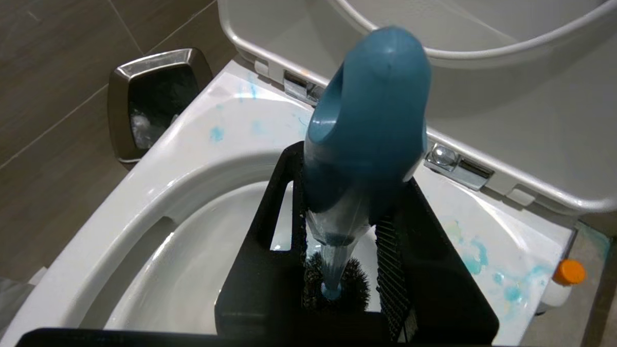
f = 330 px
Q: How far into the scene is the spot at pixel column 170, row 116, counting from the camera?
A: 691mm
Q: How far does the camera sit from the spot at pixel column 205, row 246?
A: 410mm
Q: is the spot at pixel column 36, row 297 closer than 700mm to the camera
A: yep
Q: what depth is the spot at pixel column 233, row 245 at
A: 429mm
Q: The spot at pixel column 105, row 50 is how far from the spot at pixel column 170, row 116?
A: 168mm
Q: distance camera the spot at pixel column 167, row 14
A: 630mm
Q: How far from the camera would you say the spot at pixel column 202, row 122 is?
A: 366mm
